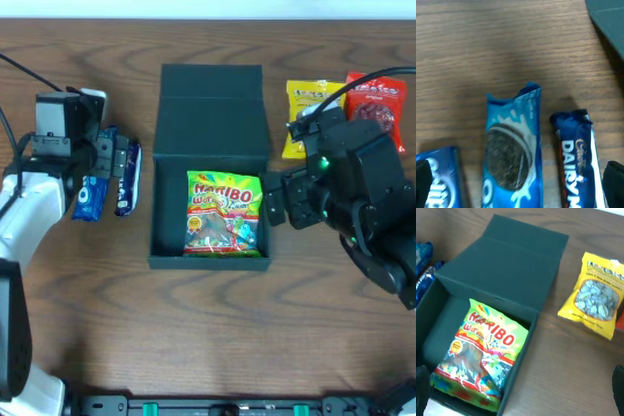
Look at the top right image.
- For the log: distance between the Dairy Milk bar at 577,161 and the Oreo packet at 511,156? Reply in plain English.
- As the crow flies, the Dairy Milk bar at 577,161 to the Oreo packet at 511,156 is 0.053 meters.
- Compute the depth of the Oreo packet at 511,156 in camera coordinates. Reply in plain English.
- From the viewpoint of this photo, the Oreo packet at 511,156 is 0.132 meters away.
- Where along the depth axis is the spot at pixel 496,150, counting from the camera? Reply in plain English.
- The spot at pixel 496,150 sits 0.136 meters from the camera.
